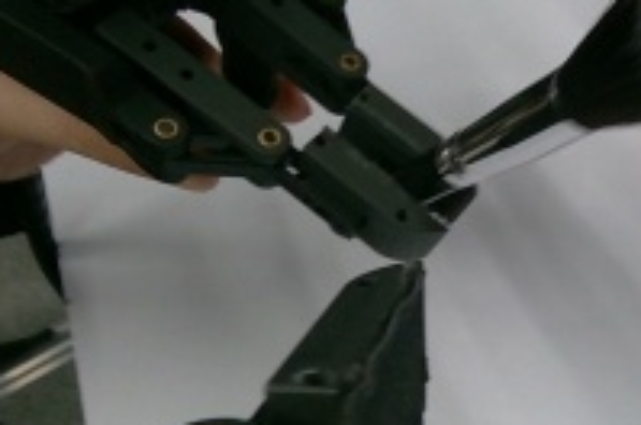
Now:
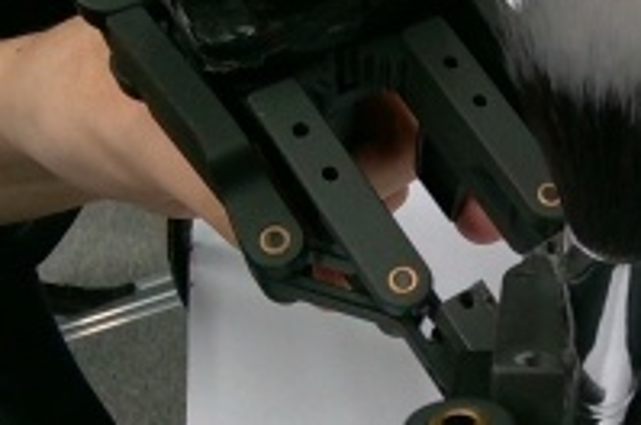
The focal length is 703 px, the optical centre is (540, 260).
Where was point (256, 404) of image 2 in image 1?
[149, 398]
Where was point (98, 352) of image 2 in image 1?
[29, 405]
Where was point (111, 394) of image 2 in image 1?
out of view
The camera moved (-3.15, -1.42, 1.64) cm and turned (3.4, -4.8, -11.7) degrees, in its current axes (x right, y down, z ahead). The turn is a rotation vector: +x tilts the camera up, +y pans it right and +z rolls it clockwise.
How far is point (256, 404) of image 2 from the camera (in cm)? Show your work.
Same point in image 1: (149, 398)
Lens distortion: small
Corrected for the turn = (149, 398) rotated by (-3.4, 4.8, 11.7) degrees = (196, 361)
Parallax in x = 196 - 256 = -60 px
Pixels from centre = 196 - 540 = -344 px
Depth = (focal length * move right - pixels from centre * move ahead) / parallax = (703 * (-3.15) - (-344) * 1.64) / (-60) = (-2214.45 - (-564.16)) / (-60) = -1650.29 / (-60) = 27.5 cm
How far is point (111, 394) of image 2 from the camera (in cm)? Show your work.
Same point in image 1: out of view, so can't triangulate
Estimated depth: about 112.7 cm
